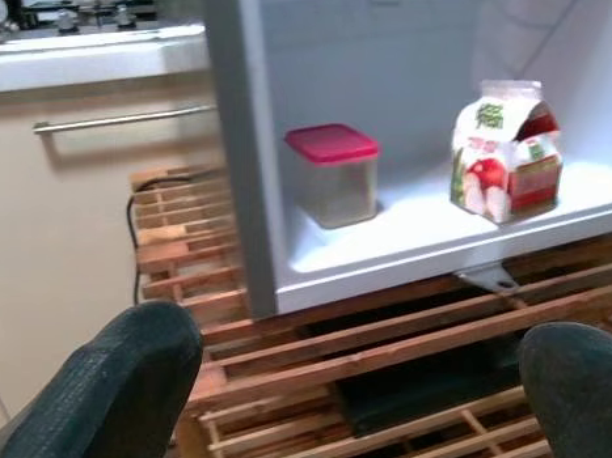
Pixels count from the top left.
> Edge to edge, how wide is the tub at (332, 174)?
7.4 centimetres
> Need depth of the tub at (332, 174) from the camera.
43.2 centimetres
